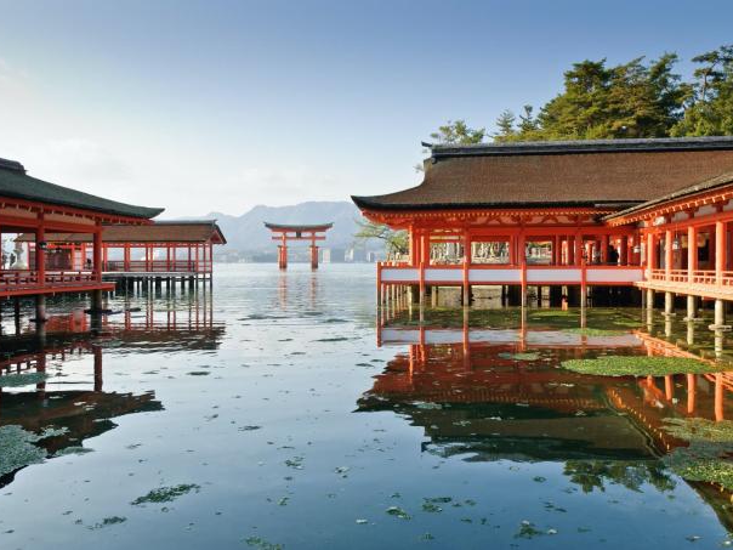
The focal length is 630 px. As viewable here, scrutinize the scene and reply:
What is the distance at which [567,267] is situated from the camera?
94.6ft

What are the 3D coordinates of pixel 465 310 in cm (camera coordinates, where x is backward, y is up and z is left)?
(-2875, -162, -456)

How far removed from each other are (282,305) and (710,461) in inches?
1145

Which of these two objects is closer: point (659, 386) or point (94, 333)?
point (659, 386)

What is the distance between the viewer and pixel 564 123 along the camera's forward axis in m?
62.6

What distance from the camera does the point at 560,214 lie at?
2888 cm

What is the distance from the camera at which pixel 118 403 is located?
447 inches

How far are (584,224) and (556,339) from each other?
44.7ft

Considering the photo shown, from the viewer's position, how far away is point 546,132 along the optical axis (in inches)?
2573

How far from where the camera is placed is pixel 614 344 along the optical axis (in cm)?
1773

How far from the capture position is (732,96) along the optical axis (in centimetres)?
5382

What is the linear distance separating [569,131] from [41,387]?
197 feet

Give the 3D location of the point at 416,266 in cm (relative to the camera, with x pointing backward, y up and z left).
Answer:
(-3032, 41, -245)

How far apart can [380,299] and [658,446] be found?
21666 mm

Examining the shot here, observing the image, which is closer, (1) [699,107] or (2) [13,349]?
(2) [13,349]

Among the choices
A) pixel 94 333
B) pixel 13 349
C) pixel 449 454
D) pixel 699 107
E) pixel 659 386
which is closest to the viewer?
pixel 449 454

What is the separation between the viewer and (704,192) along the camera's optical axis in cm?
1831

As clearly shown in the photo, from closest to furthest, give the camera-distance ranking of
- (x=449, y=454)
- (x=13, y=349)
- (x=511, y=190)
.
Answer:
(x=449, y=454), (x=13, y=349), (x=511, y=190)

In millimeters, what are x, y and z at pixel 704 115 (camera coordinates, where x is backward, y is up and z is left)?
(-54033, 13808, -29369)

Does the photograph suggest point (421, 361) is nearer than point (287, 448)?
No

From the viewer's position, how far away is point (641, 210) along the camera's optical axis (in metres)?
24.1

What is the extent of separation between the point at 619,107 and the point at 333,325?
45606mm

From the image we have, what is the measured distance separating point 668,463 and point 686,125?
52919mm
